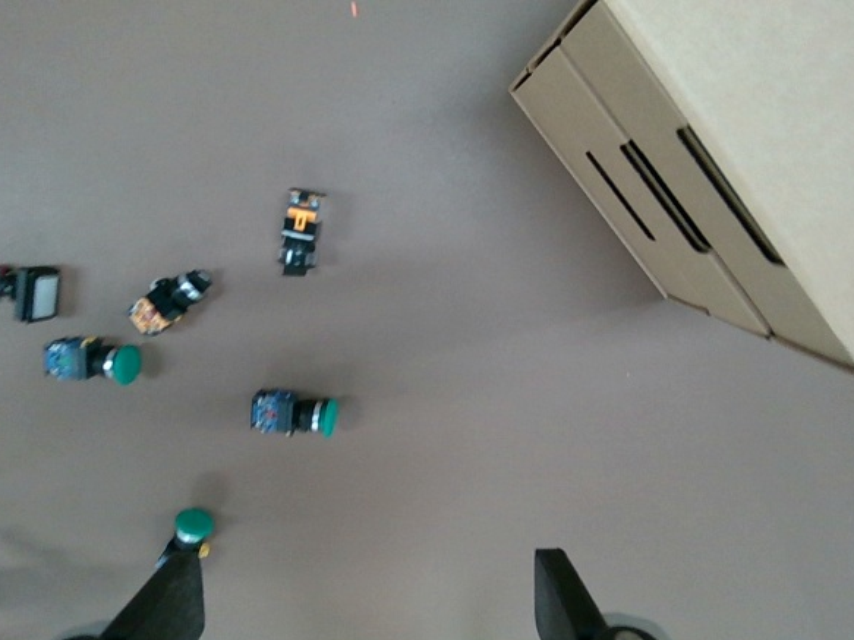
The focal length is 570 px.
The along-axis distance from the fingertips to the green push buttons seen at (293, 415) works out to 38 centimeters.
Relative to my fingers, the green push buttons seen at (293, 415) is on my left.
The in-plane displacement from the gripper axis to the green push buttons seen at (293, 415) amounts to 9 centimeters left and 4 centimeters down.
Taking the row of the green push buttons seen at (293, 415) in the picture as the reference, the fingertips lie below it.
